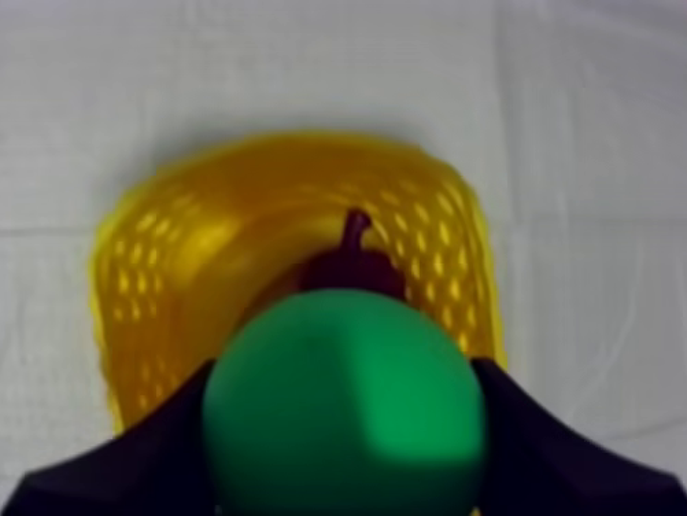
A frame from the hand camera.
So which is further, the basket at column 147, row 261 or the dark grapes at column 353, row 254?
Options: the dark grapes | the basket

the dark grapes

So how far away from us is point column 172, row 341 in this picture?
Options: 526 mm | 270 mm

270 mm

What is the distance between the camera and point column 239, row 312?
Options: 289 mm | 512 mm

289 mm

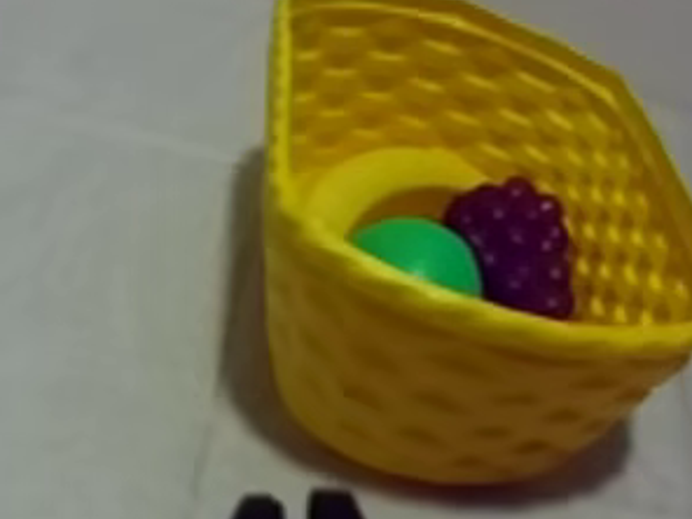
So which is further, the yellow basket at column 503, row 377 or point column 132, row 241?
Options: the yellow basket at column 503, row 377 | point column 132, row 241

point column 132, row 241

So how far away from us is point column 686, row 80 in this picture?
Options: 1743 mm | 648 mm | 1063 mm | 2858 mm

648 mm

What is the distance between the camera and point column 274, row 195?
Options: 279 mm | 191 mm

279 mm

